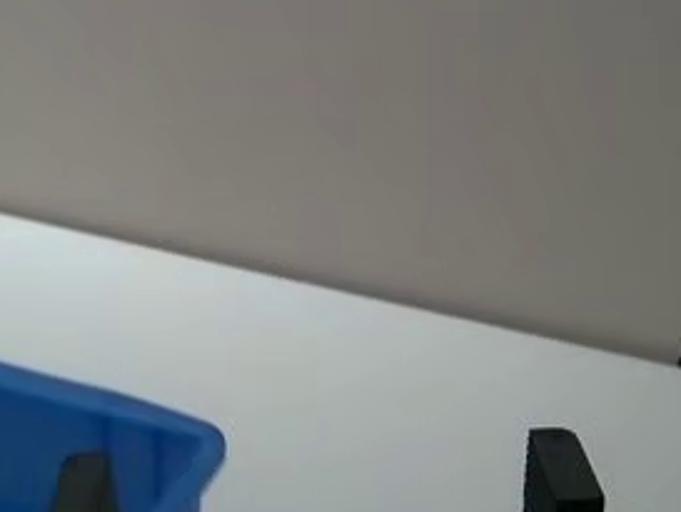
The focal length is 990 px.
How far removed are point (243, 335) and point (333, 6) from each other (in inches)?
7.69

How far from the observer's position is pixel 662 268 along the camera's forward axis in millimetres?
559

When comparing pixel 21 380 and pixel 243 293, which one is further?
pixel 243 293

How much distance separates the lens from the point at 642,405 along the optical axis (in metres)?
0.534

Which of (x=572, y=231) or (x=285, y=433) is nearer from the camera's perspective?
(x=285, y=433)

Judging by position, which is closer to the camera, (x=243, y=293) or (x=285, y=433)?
(x=285, y=433)

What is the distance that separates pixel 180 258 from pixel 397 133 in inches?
6.73

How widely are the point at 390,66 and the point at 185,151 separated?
149mm

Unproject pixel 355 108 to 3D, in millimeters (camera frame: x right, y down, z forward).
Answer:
(8, -87, 575)

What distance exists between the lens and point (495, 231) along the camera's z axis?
1.909 feet

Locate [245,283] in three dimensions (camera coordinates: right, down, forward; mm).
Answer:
(-60, 17, 620)

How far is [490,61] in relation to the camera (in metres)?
0.538

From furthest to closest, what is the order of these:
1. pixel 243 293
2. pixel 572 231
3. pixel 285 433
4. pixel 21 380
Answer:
pixel 243 293, pixel 572 231, pixel 285 433, pixel 21 380

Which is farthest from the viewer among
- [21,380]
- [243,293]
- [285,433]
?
[243,293]

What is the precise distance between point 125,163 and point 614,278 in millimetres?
315

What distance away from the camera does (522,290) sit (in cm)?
59.3

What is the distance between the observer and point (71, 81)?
0.625 metres

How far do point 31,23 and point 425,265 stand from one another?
29.4 centimetres

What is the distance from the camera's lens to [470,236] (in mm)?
588

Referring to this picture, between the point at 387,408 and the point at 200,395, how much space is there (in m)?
0.098

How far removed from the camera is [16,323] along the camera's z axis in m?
0.562

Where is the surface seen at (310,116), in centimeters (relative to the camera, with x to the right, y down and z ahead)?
(-1.8, -8.4, 58.6)

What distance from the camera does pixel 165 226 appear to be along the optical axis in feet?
2.146
